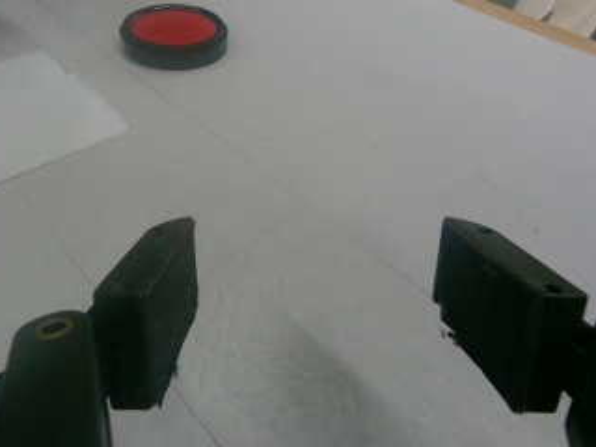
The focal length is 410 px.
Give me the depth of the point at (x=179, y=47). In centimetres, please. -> It's about 24.3 centimetres away.
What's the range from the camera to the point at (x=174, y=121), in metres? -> The camera is 0.214 metres from the point at (x=174, y=121).
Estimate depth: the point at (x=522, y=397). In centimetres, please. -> It's about 7.3 centimetres away.
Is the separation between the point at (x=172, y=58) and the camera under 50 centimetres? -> yes
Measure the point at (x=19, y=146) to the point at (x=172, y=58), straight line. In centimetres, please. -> Around 10.0 centimetres.
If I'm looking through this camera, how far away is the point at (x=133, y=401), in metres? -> I'd say 0.068 metres.
